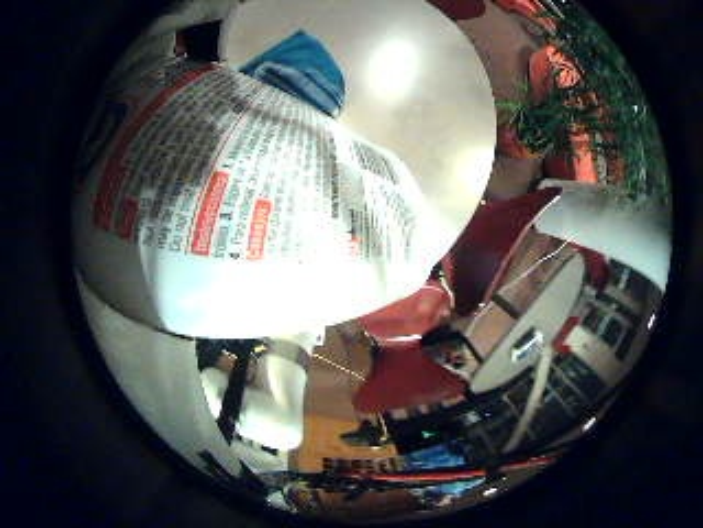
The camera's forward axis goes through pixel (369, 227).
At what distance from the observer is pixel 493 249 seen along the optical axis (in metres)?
0.379

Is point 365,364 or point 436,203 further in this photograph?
point 365,364

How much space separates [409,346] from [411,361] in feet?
0.476

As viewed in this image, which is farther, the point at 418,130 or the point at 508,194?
the point at 508,194

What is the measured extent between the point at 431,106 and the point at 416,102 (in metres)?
0.030

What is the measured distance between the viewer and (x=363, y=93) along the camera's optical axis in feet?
0.788

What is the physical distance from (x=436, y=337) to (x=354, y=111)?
1.712 m

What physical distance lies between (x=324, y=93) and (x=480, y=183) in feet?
1.039

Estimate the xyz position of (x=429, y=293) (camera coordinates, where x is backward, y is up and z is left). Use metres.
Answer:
(-0.737, -0.363, -0.267)

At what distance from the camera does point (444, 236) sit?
300 mm

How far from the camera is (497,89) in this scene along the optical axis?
97.7 cm

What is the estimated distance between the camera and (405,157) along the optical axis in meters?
0.266

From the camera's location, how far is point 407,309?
741 mm

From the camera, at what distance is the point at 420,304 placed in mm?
746

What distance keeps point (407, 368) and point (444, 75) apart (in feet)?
3.272

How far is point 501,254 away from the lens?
340 millimetres

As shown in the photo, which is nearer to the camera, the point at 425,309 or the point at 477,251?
the point at 477,251

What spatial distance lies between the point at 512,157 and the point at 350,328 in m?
1.749

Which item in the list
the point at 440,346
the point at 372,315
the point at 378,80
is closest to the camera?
the point at 378,80

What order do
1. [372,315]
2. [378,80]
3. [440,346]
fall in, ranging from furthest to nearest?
[440,346], [372,315], [378,80]

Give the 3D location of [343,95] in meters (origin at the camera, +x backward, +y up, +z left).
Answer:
(-0.235, 0.206, 0.051)

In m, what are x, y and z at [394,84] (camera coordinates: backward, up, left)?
(-0.242, 0.237, -0.035)

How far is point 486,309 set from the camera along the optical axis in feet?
5.188
